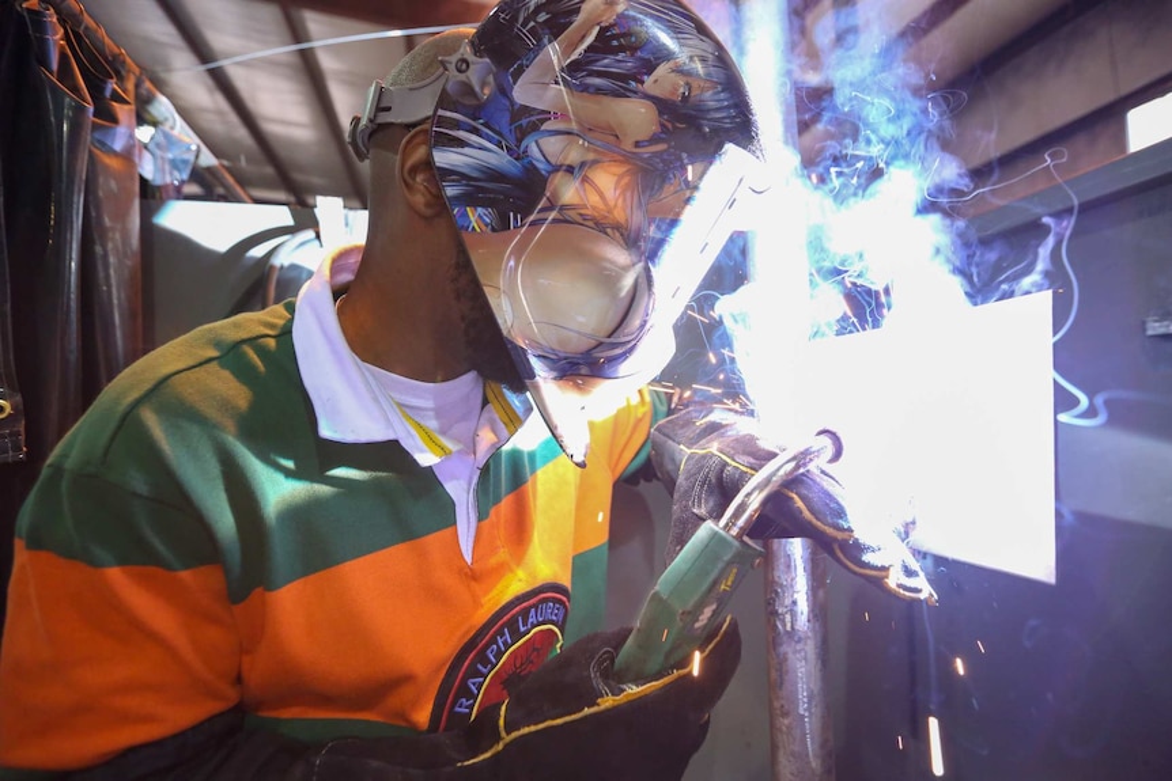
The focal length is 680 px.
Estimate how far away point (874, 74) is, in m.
0.605
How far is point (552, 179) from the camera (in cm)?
44.7
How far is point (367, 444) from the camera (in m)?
0.510
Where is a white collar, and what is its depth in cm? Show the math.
Pixel: (355, 380)
Endpoints: (295, 310), (445, 454)
Apparent size = √((445 - 295)² + (454 - 310)²) = 208 px
Actual size ≈ 15.5 cm
Distance from the camera = focal length · actual size / apparent size = 680 · 15.5 / 208 = 50.7 cm
